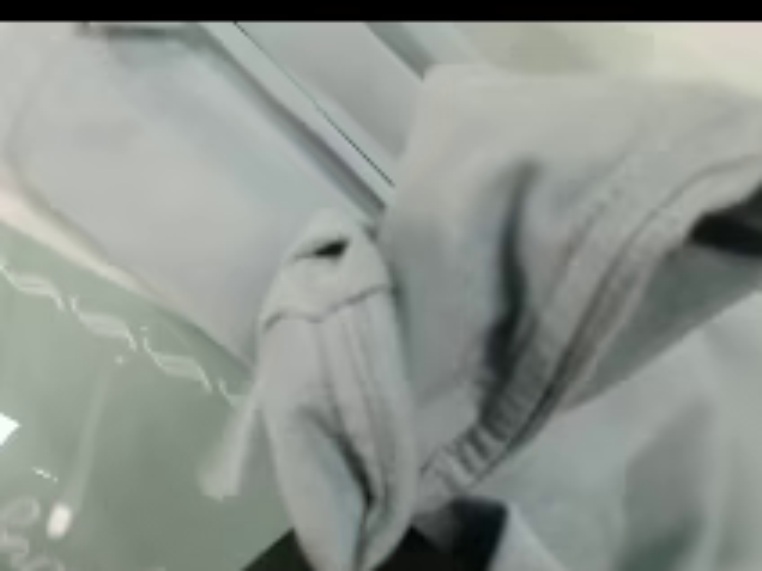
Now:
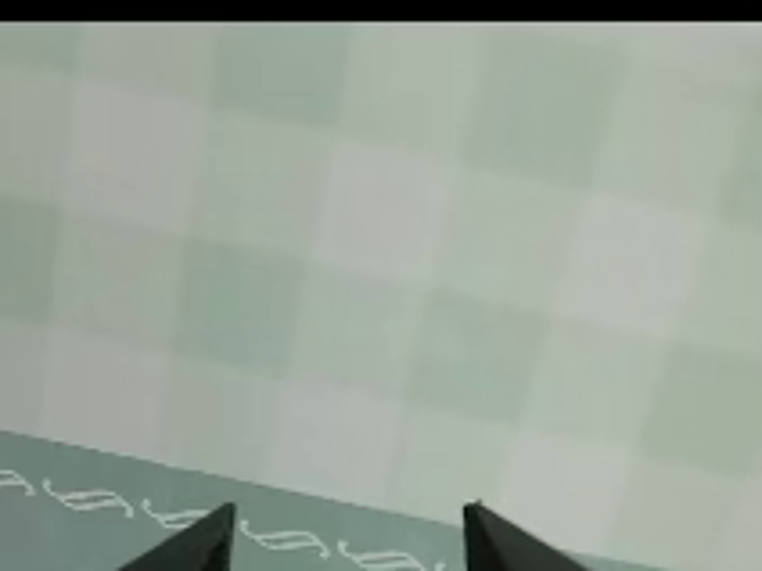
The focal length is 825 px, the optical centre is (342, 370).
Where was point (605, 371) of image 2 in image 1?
out of view
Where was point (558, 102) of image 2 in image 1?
out of view
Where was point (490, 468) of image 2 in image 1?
out of view
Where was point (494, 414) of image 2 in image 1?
out of view
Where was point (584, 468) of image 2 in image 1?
out of view
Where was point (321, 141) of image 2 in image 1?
out of view
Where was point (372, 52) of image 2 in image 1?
out of view
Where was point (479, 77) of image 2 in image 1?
out of view
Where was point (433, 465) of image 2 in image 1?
out of view
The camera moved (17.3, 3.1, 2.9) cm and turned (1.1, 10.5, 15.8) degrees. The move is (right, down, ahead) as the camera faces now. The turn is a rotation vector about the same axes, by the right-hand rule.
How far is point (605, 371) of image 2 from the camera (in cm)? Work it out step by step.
Match in image 1: out of view, so can't triangulate
Depth by eye ~ 26.9 cm
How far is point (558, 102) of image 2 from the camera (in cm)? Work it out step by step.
Match in image 1: out of view, so can't triangulate
Depth by eye ~ 24.6 cm
